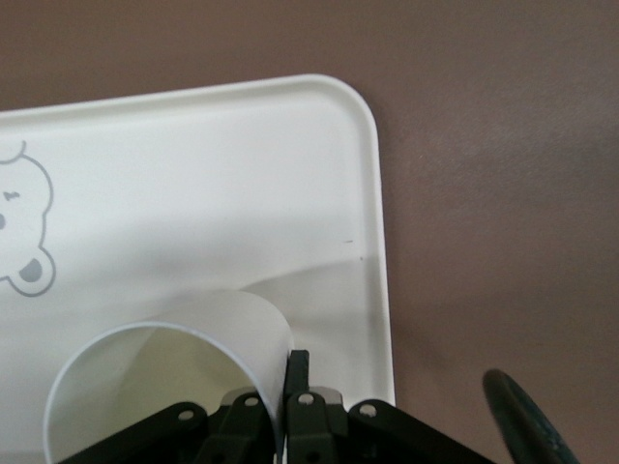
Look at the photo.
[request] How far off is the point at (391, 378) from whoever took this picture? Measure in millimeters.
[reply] 196 mm
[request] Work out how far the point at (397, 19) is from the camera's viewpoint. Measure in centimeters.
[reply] 18.9 cm
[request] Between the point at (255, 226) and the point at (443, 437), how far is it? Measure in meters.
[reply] 0.136 m
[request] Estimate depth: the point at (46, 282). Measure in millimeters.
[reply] 218 mm
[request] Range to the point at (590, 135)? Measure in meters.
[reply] 0.184 m
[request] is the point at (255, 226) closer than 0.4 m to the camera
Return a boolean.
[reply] True
